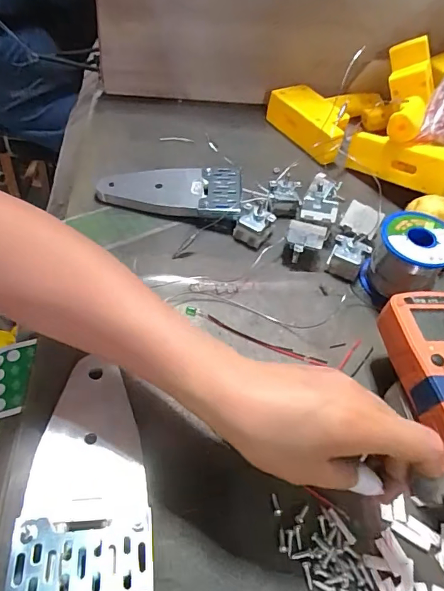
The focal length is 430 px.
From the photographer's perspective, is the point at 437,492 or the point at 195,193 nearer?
the point at 437,492

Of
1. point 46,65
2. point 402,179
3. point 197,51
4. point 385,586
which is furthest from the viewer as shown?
point 46,65

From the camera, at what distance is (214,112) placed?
608mm

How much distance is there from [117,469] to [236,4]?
54.5 centimetres

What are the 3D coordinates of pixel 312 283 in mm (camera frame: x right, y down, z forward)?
(85, -12, 415)

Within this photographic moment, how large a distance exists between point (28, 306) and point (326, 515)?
0.757 feet

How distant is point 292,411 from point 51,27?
99.1 cm

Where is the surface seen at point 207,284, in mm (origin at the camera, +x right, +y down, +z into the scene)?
(-15, -11, 394)

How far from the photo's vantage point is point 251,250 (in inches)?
17.36

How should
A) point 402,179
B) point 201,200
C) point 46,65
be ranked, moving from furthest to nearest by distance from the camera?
point 46,65 > point 402,179 > point 201,200

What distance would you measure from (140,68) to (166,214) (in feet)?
0.858

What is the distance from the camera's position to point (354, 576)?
26.7 centimetres

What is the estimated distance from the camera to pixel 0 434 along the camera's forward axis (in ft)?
0.976

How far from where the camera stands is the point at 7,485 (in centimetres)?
27.1

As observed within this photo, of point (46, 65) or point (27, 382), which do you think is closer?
point (27, 382)

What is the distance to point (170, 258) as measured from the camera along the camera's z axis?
0.410 m

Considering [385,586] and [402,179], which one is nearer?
[385,586]

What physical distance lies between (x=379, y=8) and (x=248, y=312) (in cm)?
45.4

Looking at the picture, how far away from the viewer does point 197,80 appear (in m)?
0.603

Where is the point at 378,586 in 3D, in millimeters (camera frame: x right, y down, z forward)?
(91, 170, 265)

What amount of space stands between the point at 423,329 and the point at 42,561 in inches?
11.08

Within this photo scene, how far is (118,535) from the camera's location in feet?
0.795

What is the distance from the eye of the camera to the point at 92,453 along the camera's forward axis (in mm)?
274
